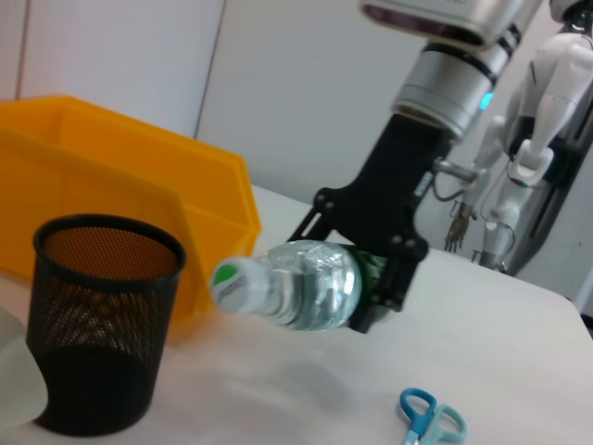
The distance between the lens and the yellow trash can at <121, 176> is 392 millimetres.
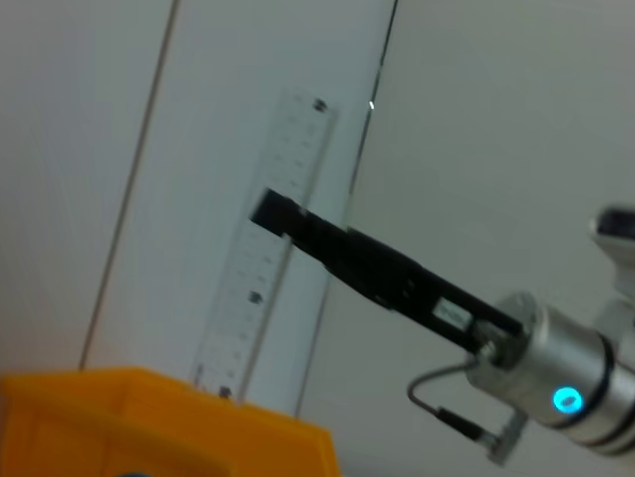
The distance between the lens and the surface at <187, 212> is 606 millimetres.
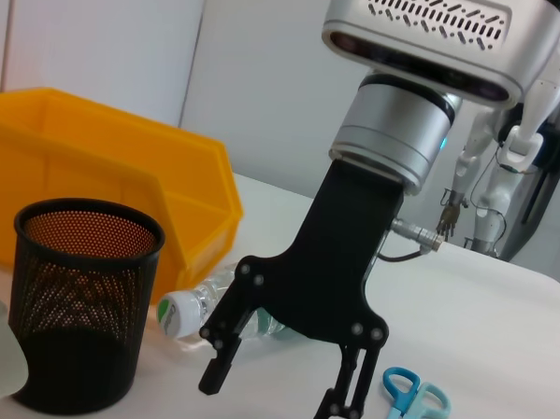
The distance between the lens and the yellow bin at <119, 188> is 404 millimetres.
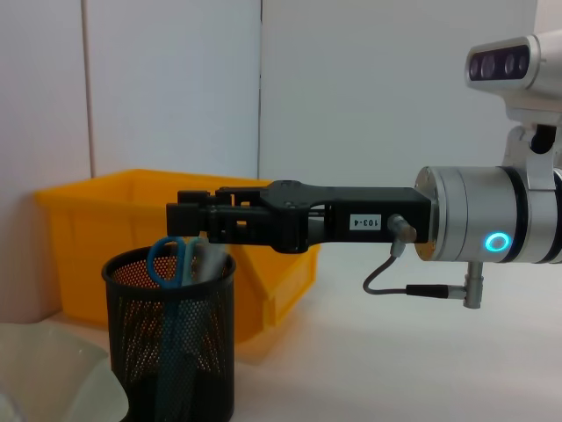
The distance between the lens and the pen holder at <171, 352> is 315 millimetres.
